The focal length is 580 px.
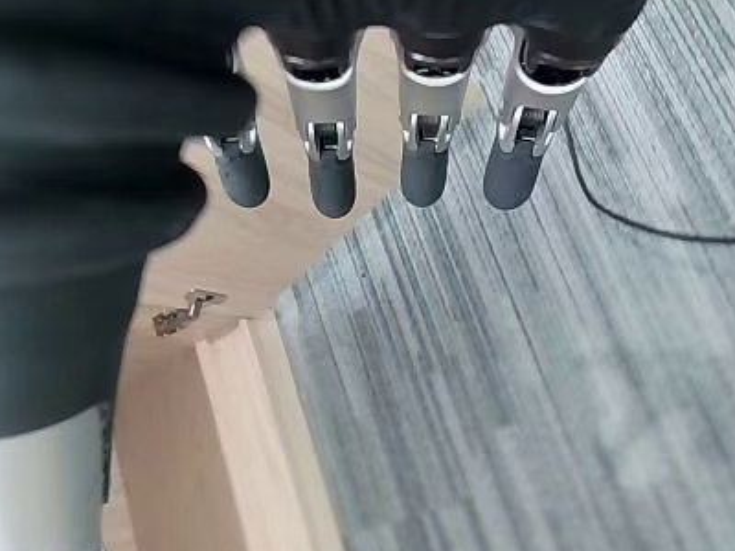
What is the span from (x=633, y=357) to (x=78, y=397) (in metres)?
0.660

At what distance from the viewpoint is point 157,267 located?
64.4 centimetres

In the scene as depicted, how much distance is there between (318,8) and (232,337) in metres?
0.780

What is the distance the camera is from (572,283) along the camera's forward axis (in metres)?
0.678

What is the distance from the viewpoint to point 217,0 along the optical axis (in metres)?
0.052

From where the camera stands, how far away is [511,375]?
694mm

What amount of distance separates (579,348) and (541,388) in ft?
0.200

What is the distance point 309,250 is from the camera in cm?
79.0

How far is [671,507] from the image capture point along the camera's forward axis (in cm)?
60.1

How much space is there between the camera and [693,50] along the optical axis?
25.63 inches

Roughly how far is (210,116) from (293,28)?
0.029m

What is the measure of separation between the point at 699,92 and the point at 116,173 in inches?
27.88

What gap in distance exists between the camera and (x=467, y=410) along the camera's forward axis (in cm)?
71.5

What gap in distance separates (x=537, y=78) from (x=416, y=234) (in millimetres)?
649

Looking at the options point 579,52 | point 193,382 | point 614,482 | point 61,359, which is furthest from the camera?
point 193,382

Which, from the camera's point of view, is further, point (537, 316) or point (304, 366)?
point (304, 366)

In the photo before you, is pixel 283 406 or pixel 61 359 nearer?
pixel 61 359

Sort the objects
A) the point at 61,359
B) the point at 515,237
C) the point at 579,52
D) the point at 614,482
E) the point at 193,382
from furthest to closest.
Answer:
the point at 193,382 > the point at 515,237 > the point at 614,482 > the point at 579,52 > the point at 61,359

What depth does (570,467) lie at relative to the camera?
0.650 m

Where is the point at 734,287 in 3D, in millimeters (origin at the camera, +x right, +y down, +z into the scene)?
(350, 14, 606)

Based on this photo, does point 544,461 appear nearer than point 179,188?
No

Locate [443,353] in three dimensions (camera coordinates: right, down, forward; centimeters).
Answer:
(9.4, 9.8, 74.0)

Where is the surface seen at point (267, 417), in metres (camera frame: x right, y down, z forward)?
(-0.138, 0.194, 0.776)
